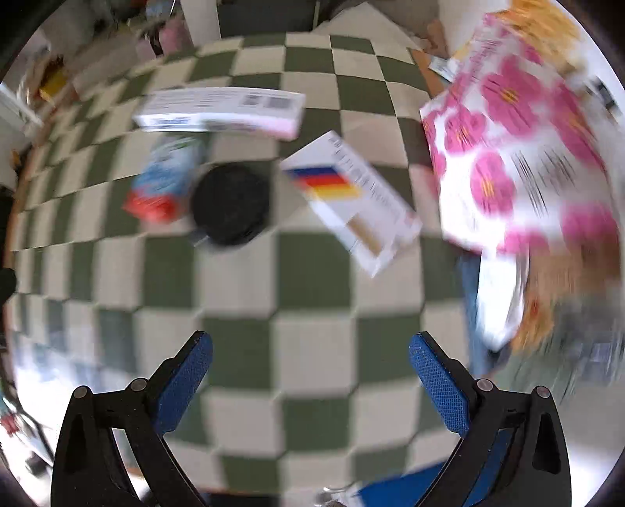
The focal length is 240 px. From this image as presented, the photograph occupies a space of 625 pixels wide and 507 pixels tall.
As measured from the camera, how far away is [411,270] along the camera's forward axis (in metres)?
0.231

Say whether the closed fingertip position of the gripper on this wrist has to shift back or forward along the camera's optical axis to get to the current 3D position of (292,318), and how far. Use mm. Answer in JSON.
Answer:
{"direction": "forward", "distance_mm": 88}

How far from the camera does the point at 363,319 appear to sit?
8.73 inches

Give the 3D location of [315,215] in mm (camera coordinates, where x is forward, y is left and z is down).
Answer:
(229, -4, -49)

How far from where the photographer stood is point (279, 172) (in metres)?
0.232

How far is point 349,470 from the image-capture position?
0.201m

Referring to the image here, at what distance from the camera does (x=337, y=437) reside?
206 millimetres

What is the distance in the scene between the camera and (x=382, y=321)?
0.732ft

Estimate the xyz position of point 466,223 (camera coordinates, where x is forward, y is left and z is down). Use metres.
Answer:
(0.207, -0.160, -0.043)

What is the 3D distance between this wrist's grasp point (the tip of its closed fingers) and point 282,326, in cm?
9.3

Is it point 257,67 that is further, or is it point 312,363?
point 257,67

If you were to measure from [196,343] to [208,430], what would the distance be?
0.189m

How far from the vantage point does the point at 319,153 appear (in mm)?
227

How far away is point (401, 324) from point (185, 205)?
24.6cm

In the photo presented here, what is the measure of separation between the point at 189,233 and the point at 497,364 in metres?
0.399

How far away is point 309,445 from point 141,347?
0.677 feet

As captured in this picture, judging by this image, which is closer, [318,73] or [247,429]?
[247,429]

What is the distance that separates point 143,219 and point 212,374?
0.182m

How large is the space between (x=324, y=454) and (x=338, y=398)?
7.6 centimetres

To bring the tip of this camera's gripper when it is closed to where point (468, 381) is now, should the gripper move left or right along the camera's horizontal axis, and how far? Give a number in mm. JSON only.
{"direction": "right", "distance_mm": 56}

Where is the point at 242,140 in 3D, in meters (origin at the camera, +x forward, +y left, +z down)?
(0.233, 0.075, -0.139)

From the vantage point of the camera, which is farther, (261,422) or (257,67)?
(257,67)

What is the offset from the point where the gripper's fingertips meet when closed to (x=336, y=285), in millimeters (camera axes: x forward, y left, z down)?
(94, -23, -18)

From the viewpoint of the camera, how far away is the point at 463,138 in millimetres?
173

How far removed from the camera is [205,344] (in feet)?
0.319
